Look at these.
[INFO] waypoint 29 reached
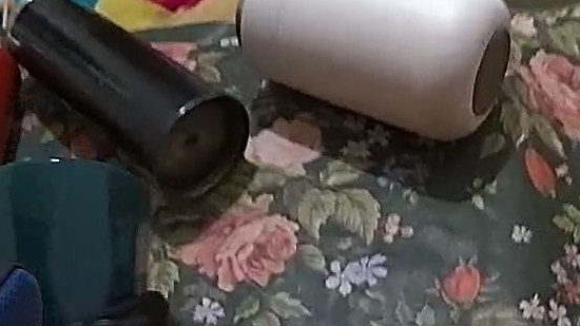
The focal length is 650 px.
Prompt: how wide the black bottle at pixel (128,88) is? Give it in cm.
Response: 5.4 cm

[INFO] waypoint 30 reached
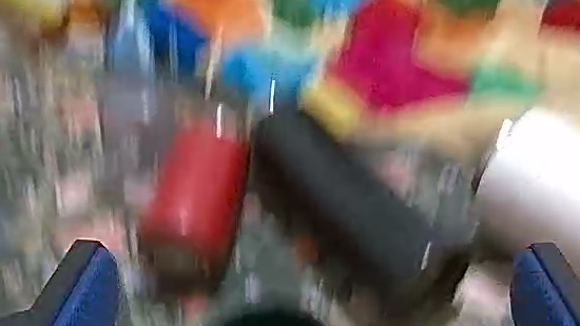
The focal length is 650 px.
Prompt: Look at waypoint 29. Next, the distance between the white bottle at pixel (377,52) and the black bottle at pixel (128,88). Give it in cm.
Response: 12.9 cm

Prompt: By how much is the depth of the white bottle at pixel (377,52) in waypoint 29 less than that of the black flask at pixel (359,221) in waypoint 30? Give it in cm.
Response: 7.1 cm

